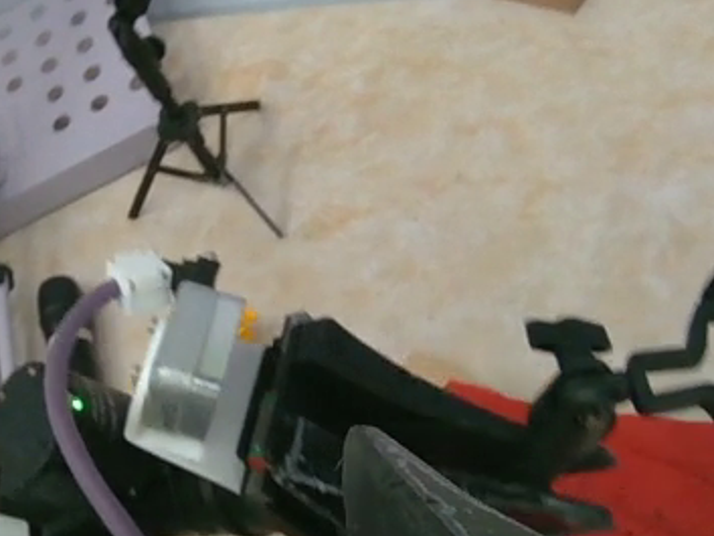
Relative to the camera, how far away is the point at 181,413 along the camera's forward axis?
0.285 meters

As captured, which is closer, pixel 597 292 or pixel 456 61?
pixel 597 292

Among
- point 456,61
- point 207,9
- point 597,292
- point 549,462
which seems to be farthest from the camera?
point 207,9

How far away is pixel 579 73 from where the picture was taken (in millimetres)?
737

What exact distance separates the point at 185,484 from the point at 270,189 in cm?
44.3

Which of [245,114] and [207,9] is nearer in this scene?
[245,114]

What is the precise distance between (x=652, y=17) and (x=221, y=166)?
0.361 meters

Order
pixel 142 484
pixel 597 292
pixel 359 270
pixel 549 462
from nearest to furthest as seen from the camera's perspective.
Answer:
1. pixel 549 462
2. pixel 142 484
3. pixel 597 292
4. pixel 359 270

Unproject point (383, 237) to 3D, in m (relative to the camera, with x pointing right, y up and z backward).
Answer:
(0.017, 0.023, -0.703)

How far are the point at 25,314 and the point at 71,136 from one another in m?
0.178

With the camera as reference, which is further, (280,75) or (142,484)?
(280,75)

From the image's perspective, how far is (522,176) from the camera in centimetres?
69.8

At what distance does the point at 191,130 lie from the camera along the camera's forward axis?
709 mm

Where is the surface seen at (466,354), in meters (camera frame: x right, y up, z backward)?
(0.073, -0.061, -0.629)

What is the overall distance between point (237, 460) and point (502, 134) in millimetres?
479

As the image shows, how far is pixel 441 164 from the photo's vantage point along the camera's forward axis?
726mm

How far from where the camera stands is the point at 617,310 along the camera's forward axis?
61.9 centimetres

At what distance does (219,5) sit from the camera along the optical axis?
94.3 cm

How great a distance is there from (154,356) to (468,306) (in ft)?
1.325

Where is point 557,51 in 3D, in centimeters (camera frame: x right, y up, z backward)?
(15.6, 17.3, -75.5)

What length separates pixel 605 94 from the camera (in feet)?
2.355

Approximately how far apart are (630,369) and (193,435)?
0.464 feet

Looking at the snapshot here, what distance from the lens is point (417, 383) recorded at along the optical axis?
340 mm
